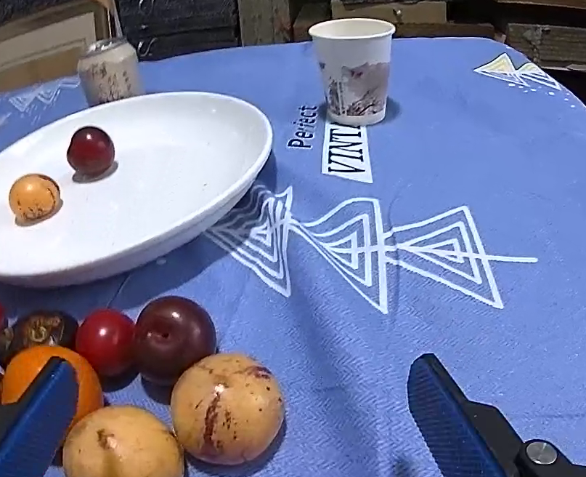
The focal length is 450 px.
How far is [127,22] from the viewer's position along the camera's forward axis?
127.6cm

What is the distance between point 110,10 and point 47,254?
1.236m

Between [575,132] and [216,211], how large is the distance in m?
0.332

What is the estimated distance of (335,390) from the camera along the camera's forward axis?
17.8cm

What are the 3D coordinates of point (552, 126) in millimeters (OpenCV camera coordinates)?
(244, -102, 357)

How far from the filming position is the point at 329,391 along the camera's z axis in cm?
18.0

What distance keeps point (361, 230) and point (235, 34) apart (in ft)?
4.071

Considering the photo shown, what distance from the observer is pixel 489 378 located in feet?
0.582

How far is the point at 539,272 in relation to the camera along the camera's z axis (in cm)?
22.4

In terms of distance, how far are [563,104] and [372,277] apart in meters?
0.331

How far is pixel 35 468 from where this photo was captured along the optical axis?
0.076m

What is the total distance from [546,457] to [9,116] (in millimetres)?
679

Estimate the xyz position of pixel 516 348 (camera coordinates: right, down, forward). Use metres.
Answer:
(0.106, 0.051, 0.188)

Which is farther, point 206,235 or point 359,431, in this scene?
point 206,235

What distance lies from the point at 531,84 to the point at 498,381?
15.34 inches

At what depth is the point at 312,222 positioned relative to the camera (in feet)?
0.901

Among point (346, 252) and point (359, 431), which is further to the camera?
point (346, 252)

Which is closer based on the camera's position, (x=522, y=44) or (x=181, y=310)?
(x=181, y=310)

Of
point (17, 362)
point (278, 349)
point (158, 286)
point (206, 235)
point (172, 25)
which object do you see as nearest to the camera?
point (17, 362)

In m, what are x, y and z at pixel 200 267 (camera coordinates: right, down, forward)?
(-0.053, 0.017, 0.254)

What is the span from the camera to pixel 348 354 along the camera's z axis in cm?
18.5

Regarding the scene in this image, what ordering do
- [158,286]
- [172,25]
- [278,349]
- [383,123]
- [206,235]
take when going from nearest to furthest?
[278,349], [158,286], [206,235], [383,123], [172,25]

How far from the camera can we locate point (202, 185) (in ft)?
1.021
